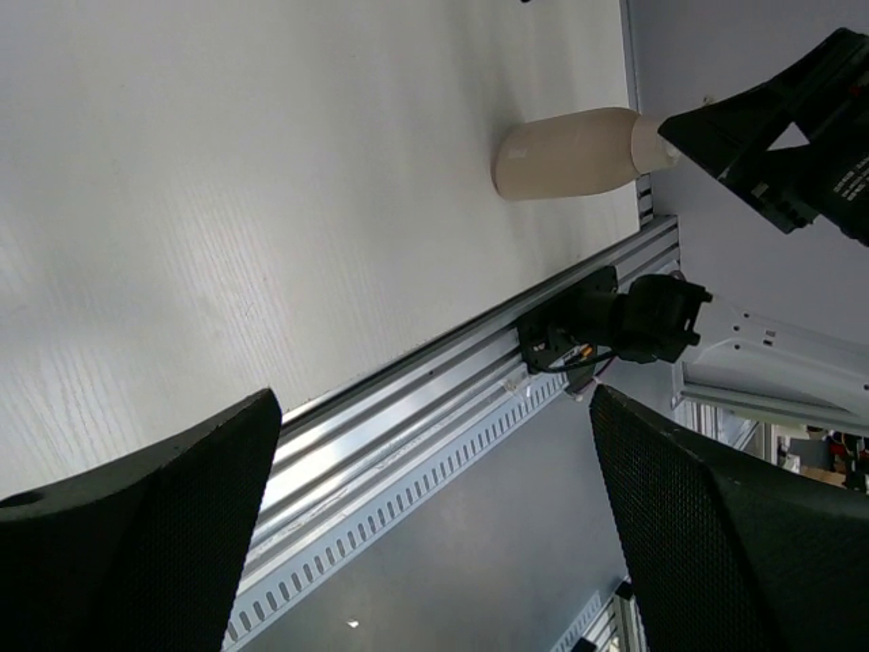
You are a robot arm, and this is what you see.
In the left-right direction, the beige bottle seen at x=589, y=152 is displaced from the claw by 0.134 metres to the right.
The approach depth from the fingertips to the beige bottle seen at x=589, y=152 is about 0.328 metres.
